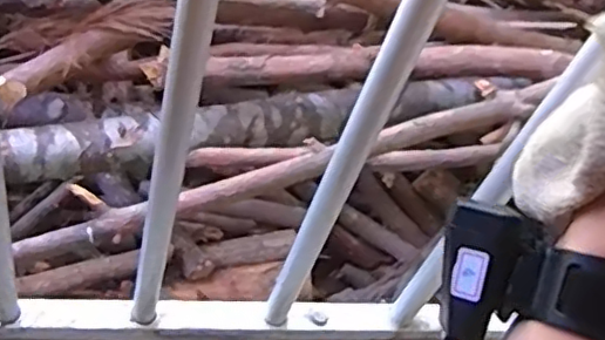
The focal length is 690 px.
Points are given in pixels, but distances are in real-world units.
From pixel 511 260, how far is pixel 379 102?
0.104 metres

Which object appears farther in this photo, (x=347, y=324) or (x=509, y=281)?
(x=347, y=324)

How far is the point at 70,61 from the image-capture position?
0.799m

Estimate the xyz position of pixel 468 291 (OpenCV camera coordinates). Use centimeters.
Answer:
(7.9, 6.0, 35.9)

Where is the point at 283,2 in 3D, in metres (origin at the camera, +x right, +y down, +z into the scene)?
(-0.030, -0.229, 0.973)

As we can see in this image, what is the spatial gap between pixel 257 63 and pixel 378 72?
528 millimetres

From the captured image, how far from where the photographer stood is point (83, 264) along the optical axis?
901 mm

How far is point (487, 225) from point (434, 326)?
0.261 m

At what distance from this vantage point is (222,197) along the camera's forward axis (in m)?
0.745

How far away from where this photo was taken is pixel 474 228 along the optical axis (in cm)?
36.0

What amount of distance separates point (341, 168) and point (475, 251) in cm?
10.1

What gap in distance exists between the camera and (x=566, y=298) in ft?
1.093

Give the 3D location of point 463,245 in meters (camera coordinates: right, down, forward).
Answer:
(0.077, 0.037, 0.360)

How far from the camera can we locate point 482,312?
14.18 inches

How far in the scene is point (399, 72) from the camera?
372 mm

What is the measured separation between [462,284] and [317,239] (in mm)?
139

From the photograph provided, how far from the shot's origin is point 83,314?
51.9 cm

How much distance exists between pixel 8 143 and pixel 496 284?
0.636 m

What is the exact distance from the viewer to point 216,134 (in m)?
0.913
